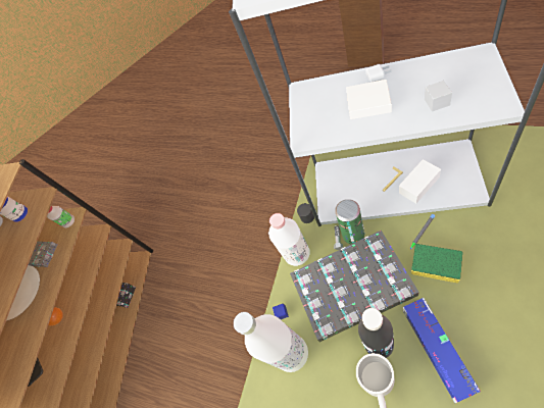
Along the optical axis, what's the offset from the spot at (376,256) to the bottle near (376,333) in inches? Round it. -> -9 inches
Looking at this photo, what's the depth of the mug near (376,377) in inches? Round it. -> 30 inches
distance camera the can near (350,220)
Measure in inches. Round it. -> 31 inches
